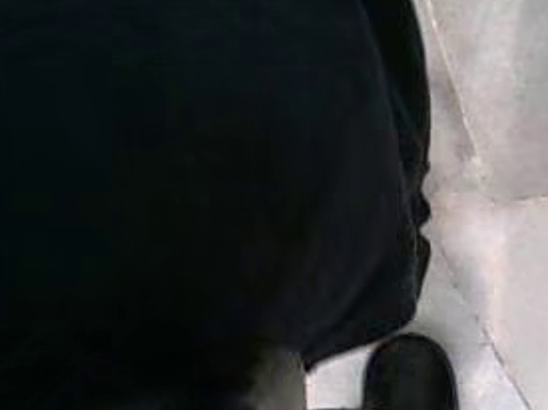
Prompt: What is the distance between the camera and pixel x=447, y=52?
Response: 61.3 cm

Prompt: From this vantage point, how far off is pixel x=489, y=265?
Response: 59.6 cm

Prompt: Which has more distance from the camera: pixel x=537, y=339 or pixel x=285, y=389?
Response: pixel x=537, y=339

